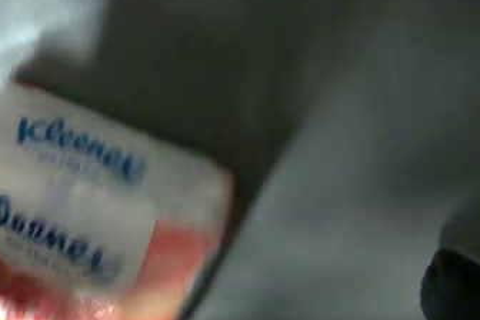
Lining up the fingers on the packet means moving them 1.9 cm to the left and 2.2 cm up.
